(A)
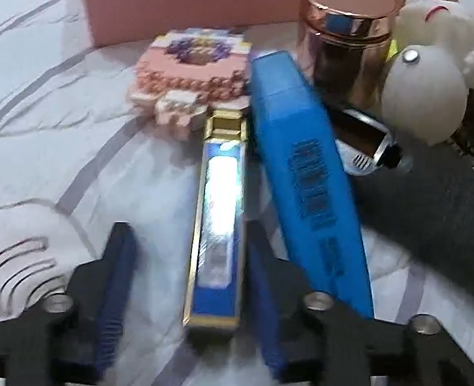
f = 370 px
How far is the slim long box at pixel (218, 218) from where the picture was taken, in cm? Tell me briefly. 11.3 cm.
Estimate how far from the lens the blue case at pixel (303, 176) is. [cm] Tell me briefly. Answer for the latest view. Roughly 11.6 cm.
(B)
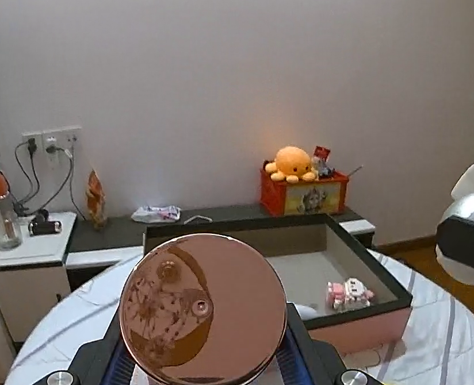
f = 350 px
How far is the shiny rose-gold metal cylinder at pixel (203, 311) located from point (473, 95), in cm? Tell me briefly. About 235.0 cm apart.
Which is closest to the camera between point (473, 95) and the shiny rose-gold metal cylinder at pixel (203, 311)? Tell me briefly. The shiny rose-gold metal cylinder at pixel (203, 311) is nearer.
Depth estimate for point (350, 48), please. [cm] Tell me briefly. Roughly 148.6 cm.
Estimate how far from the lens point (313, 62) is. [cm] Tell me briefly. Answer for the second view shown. About 145.8 cm from the camera.
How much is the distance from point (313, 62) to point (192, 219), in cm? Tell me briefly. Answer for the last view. Estimated: 85.3 cm.
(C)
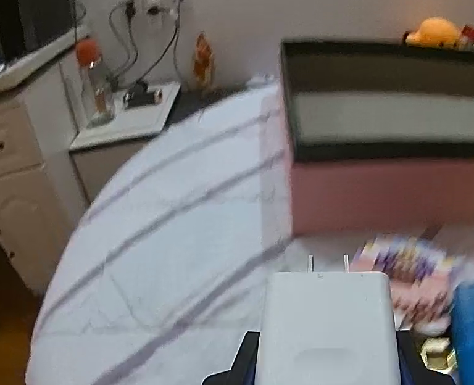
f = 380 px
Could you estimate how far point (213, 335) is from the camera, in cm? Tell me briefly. It's roughly 16.5 cm from the lens.
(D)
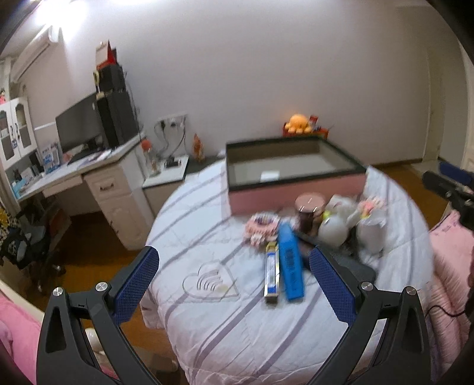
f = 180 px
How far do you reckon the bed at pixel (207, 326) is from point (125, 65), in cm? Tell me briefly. Somewhere around 159.9 cm.
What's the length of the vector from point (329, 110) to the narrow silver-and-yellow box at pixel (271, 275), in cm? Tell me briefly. They're about 164.6 cm apart.
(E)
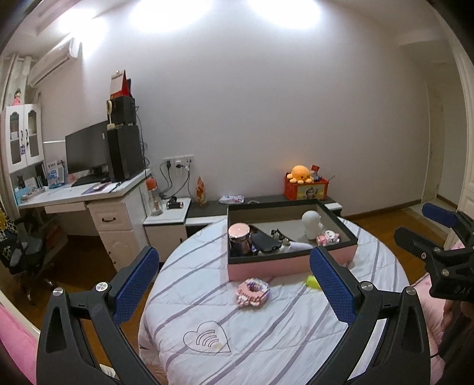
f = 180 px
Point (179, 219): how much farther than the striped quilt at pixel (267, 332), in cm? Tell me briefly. I'd say 95.0 cm.
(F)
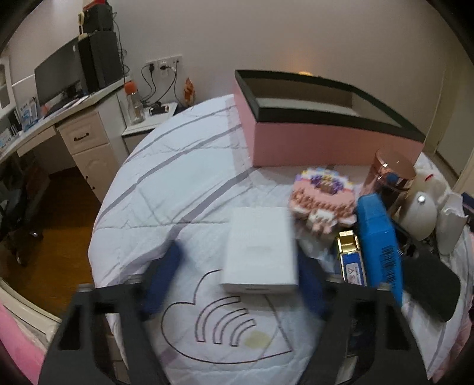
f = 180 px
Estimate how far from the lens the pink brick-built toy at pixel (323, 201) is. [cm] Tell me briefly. The depth is 11.3 cm.
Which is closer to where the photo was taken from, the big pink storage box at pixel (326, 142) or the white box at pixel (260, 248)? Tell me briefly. Looks like the white box.
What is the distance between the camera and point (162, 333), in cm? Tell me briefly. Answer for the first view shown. Roughly 10.4 cm from the viewpoint.
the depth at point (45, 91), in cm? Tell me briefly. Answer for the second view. Depth: 118.4 cm.
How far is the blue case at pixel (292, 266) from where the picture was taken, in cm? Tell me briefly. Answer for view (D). Depth: 19.3 cm.
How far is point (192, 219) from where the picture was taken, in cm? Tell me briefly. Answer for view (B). Approximately 139.1 cm.
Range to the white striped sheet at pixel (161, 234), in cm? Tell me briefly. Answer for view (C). It's about 22.9 cm away.
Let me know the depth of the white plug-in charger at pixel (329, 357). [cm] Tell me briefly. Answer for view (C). Looks like 8.9 cm.
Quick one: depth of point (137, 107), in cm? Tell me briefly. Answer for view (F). The camera is 87.5 cm from point (137, 107).
